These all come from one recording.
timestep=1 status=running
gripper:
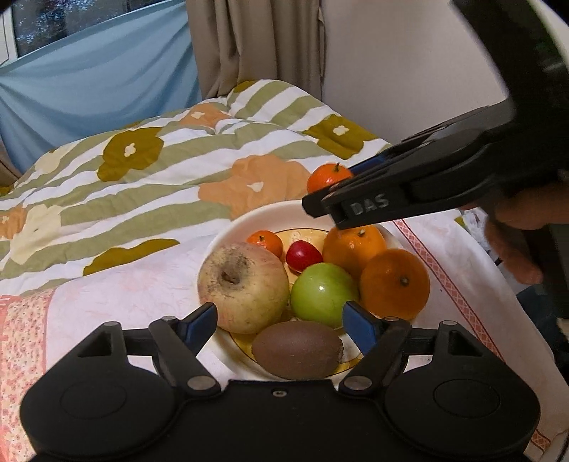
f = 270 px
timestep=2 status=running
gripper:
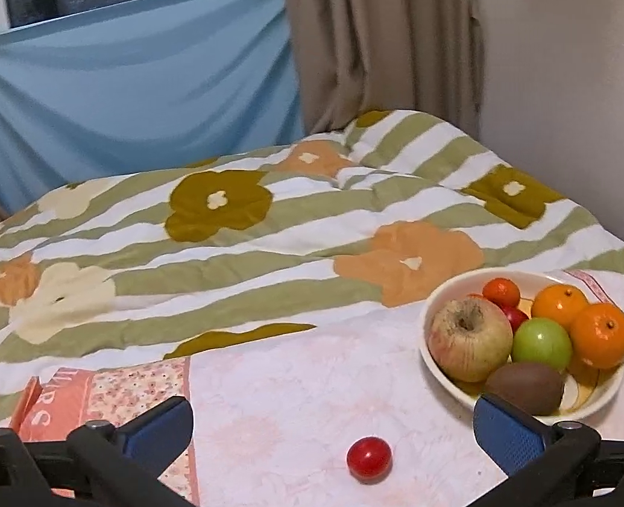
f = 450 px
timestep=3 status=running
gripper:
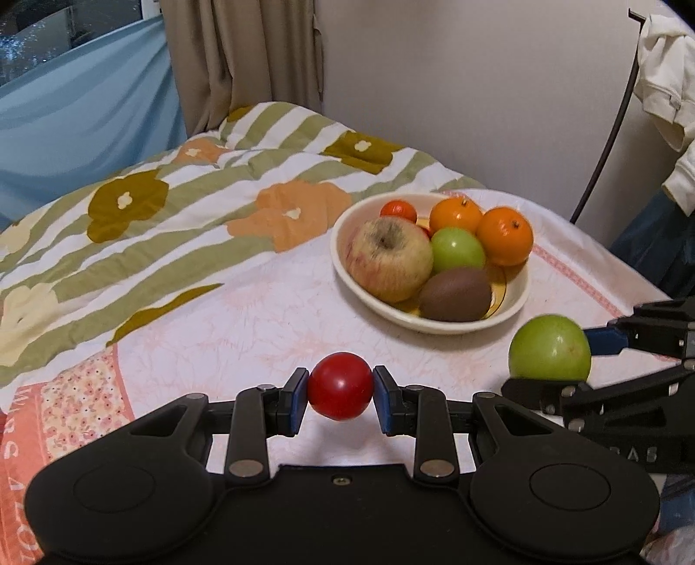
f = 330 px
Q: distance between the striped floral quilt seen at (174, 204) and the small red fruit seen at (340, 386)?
about 733 mm
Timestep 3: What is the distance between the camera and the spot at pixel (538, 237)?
about 377 mm
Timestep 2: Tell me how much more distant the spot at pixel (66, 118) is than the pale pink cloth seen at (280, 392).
about 947 mm
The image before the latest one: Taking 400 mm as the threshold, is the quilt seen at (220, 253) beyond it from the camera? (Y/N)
Y
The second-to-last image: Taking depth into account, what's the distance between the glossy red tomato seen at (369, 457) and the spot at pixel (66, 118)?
about 1506 mm
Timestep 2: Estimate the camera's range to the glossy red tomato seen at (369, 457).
about 304 mm
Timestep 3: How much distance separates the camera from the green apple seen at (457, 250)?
about 271 mm
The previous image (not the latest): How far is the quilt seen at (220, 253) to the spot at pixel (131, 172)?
about 802 mm
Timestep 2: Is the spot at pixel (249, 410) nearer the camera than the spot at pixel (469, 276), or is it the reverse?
the spot at pixel (249, 410)
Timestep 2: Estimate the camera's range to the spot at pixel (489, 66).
about 1373 mm
